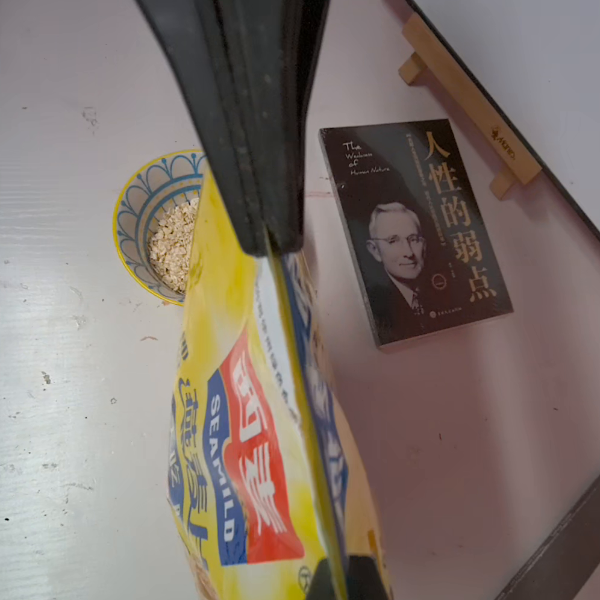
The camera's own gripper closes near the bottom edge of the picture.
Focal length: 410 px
Prompt: Which direction and how far sideways to align the fingertips with the breakfast bowl near 132,203, in cm? Answer in a sentence.
Response: The TCP must translate sideways to align with the breakfast bowl near 132,203, by 15.6 cm left.

Prompt: Which is nearer to the fingers' tips: the wooden stand near 470,102 or the dark book near 414,228? Answer in a sentence.
Response: Looking at the wooden stand near 470,102 and the dark book near 414,228, the one closer to the robot's fingers is the dark book.

Prompt: how far till the fingertips are even with the breakfast bowl near 132,203
(Unit: cm) Answer in a sentence.
Response: The remaining forward travel before the fingers are even with the breakfast bowl near 132,203 is 24.7 cm.

